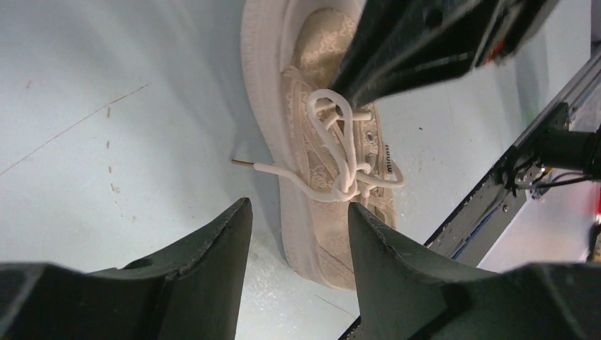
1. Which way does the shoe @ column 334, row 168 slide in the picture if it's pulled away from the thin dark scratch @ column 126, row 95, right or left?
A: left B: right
B
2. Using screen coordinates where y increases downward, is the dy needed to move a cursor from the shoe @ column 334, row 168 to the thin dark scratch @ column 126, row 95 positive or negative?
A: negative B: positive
A
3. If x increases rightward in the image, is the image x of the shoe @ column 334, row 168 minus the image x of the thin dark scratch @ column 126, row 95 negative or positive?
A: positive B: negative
A
